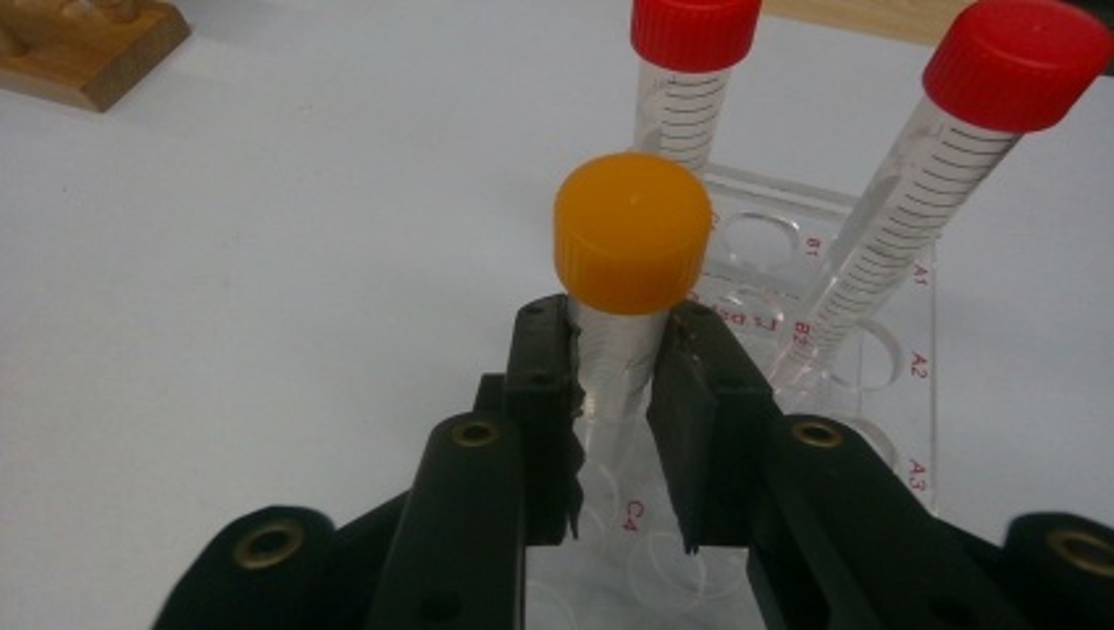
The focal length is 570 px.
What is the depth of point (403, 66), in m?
0.282
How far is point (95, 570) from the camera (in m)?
0.164
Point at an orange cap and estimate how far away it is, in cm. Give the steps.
Location: (631, 208)
Edges: (633, 153), (633, 313)
Size in pixels = 313 - 153 = 160 px
Physical size ≈ 1.8 cm
Depth = focal length × physical size / size in pixels = 570 × 1.8 / 160 = 6.4 cm
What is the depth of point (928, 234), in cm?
11.1
